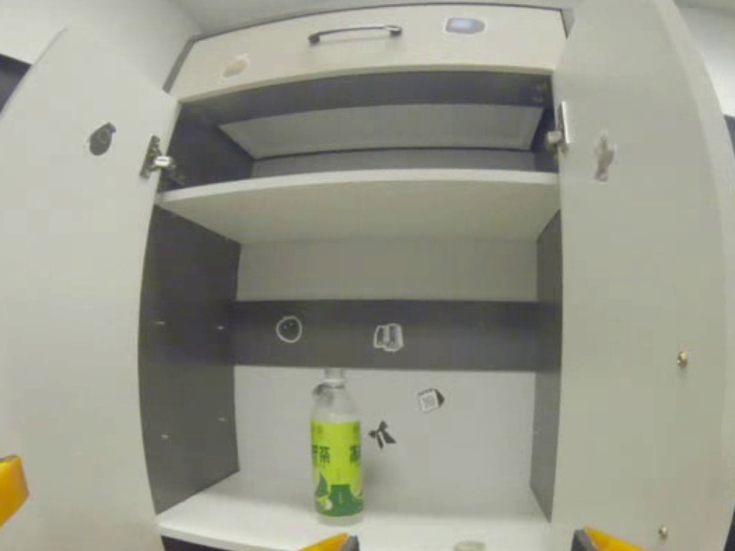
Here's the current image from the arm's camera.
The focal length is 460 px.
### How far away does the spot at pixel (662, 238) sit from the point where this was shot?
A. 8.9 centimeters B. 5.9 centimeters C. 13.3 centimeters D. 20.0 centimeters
D

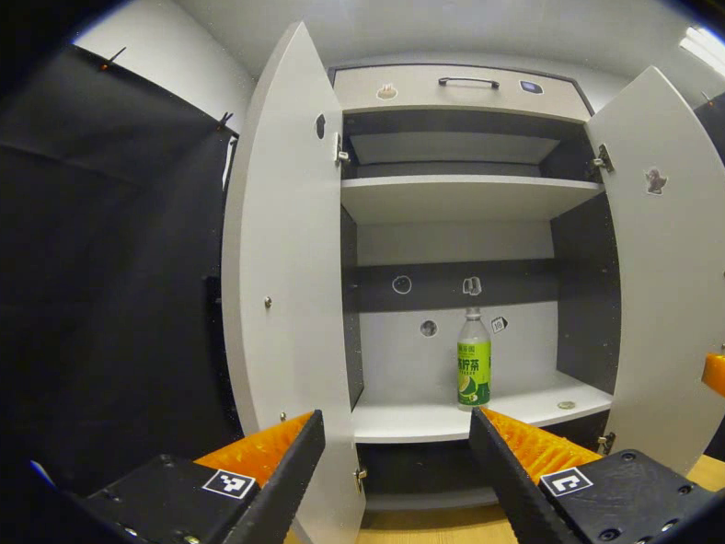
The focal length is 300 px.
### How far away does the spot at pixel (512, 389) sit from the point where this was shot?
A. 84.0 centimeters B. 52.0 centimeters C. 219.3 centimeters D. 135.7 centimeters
B

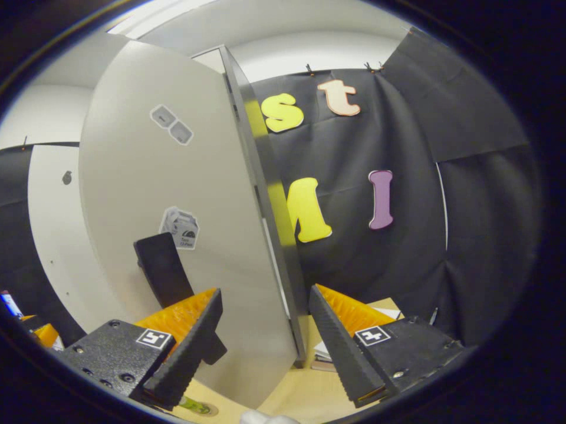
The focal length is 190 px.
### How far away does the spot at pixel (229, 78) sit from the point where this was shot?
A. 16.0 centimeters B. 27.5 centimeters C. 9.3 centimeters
B

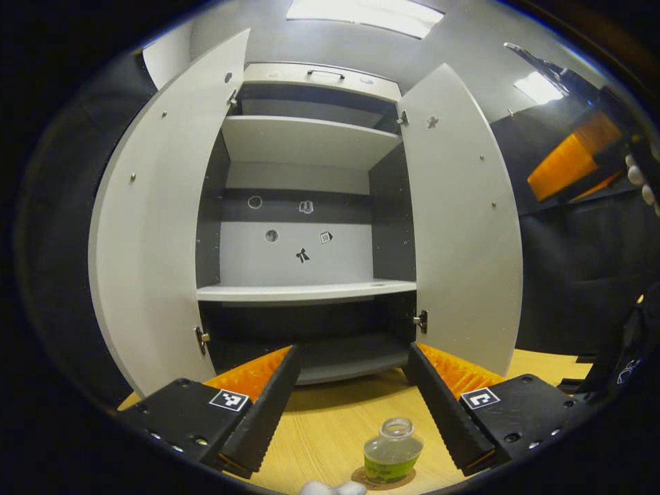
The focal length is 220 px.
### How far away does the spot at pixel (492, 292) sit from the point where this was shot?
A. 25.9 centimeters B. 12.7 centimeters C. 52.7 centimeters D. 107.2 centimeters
A

